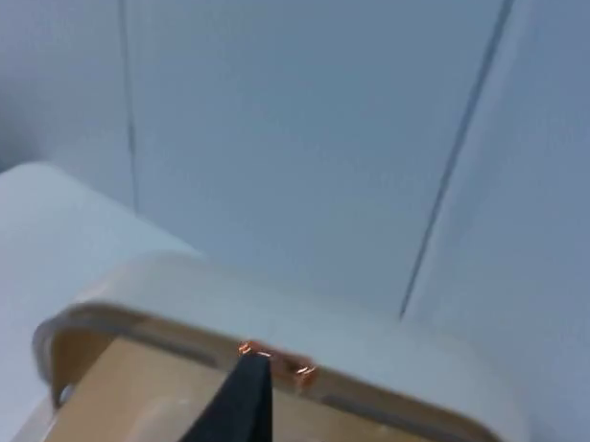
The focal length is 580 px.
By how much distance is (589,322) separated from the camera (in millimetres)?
490

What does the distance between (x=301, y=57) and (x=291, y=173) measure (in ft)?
0.41

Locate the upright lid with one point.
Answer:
[280,324]

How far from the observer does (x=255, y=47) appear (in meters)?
0.56

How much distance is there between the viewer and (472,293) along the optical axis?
0.55 meters

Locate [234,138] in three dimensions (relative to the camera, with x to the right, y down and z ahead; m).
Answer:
(-0.066, -0.090, 0.636)

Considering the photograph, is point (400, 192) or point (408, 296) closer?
point (400, 192)

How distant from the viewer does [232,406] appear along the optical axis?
91mm

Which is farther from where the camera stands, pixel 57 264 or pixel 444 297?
pixel 57 264

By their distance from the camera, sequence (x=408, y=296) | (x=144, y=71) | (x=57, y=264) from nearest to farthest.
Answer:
(x=408, y=296)
(x=144, y=71)
(x=57, y=264)

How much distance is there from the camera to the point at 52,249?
2.488 feet

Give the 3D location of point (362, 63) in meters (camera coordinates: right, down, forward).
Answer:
(0.057, -0.134, 0.502)

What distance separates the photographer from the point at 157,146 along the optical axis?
28.45 inches

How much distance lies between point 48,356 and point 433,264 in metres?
0.34

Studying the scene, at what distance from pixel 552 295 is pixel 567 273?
2.8 cm

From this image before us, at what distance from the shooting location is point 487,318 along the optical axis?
0.55 m

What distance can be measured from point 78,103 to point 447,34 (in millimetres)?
517

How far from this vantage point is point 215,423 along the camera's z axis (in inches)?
3.36
